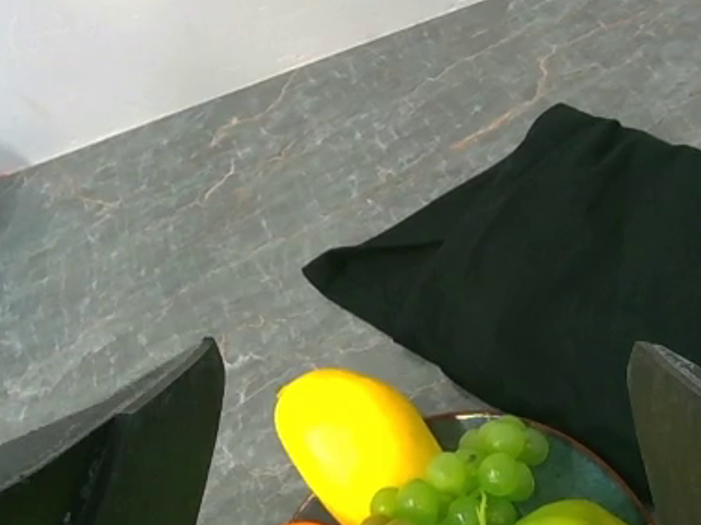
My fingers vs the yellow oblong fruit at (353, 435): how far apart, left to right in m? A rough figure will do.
0.04 m to the left
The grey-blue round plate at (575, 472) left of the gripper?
no
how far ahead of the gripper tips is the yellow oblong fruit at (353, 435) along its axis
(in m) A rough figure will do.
roughly 0.08 m
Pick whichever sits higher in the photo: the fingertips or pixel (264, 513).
the fingertips
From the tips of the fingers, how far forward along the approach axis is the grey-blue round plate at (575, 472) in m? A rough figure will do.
roughly 0.07 m
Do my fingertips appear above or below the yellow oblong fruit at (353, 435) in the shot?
above
